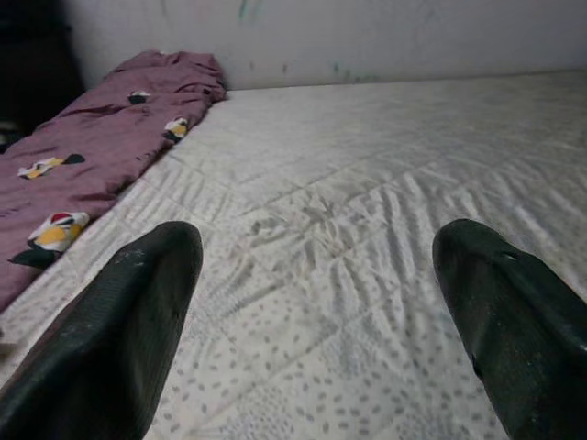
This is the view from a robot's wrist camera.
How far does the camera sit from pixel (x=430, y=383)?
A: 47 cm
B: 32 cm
B
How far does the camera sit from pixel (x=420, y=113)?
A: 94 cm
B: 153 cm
A
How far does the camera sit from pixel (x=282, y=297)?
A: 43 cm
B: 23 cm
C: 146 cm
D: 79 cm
A
